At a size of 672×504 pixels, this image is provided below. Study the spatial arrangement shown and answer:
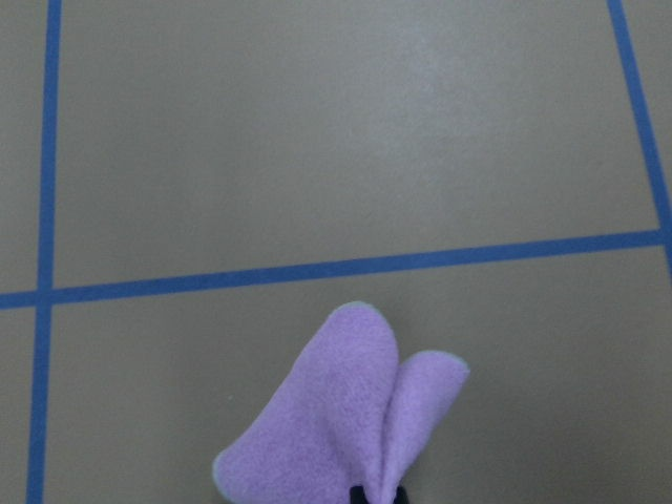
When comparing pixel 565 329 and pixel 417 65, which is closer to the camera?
pixel 565 329

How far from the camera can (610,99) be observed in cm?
32.2

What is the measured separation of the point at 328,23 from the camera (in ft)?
1.12

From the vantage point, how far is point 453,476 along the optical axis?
0.903 ft

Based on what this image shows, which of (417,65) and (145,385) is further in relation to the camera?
(417,65)

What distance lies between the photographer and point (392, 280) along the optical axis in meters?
0.30

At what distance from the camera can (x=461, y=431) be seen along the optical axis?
0.28 m

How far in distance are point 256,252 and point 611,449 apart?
23.8cm

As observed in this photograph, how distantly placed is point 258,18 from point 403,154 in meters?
0.14

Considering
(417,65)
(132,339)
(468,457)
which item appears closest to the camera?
(468,457)

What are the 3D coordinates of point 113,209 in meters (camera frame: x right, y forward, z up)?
(-0.146, 0.317, 0.027)

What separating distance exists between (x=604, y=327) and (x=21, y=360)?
355mm

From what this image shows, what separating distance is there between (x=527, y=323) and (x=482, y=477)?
0.302 feet

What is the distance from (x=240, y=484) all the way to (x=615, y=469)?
209 mm

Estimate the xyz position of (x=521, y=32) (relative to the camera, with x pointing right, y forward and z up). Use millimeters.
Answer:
(127, 335, 151)

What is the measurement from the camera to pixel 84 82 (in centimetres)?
33.8

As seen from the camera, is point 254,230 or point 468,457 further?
point 254,230

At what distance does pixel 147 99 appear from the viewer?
13.12 inches

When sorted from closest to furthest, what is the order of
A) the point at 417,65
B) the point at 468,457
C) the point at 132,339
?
1. the point at 468,457
2. the point at 132,339
3. the point at 417,65

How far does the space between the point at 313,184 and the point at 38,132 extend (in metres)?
0.19

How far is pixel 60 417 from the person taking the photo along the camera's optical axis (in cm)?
29.0

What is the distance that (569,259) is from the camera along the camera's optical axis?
0.30 m

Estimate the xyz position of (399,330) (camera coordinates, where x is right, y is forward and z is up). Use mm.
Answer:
(38, 294, -48)
